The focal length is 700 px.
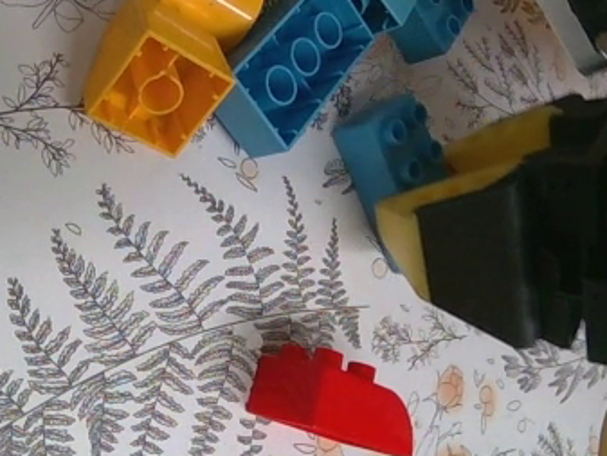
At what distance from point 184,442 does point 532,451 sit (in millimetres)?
196

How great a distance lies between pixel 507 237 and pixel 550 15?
0.216ft

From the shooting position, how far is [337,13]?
0.247 meters

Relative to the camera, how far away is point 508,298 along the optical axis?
23.0cm

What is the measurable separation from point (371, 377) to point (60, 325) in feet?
0.332

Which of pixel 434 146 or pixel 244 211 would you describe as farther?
pixel 434 146

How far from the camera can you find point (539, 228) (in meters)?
0.222

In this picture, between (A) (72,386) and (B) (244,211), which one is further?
(B) (244,211)

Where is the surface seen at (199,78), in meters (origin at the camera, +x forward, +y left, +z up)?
(0.204, 0.031, 0.044)

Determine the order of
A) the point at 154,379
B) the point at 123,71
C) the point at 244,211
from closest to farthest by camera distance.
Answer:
the point at 123,71 < the point at 154,379 < the point at 244,211

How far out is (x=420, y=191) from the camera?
25.4 cm

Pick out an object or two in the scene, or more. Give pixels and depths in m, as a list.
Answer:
- small red sloped plastic brick [332,397]: 0.219 m

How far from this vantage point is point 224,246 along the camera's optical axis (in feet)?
0.762

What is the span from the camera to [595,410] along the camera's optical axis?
39.1cm

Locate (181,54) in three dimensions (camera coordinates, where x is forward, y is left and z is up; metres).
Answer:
(0.195, 0.035, 0.049)

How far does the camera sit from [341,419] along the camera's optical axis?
22.1 cm

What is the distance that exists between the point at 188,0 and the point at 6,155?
2.90 inches

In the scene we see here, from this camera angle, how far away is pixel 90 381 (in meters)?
0.198
